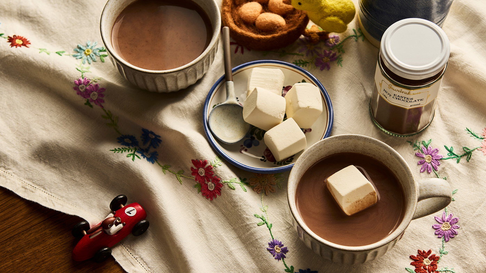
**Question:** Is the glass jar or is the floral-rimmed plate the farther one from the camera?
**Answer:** the floral-rimmed plate

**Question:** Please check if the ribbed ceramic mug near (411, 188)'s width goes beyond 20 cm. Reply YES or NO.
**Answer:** NO

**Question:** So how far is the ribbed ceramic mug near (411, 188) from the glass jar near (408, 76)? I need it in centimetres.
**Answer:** 9.1 cm

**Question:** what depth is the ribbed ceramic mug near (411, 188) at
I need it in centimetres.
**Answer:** 54.0 cm

